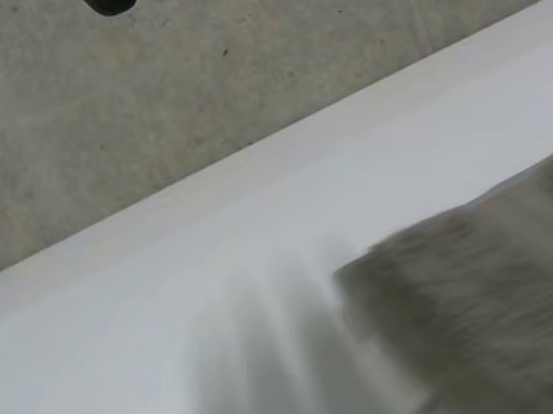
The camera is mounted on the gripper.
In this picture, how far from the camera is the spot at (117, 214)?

approximately 64.0 centimeters

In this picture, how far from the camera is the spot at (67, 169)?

approximately 63.0 centimeters

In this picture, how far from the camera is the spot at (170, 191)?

approximately 62.8 centimeters

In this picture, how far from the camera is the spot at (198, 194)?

approximately 56.8 centimeters

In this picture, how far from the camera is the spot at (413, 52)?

approximately 65.4 centimeters

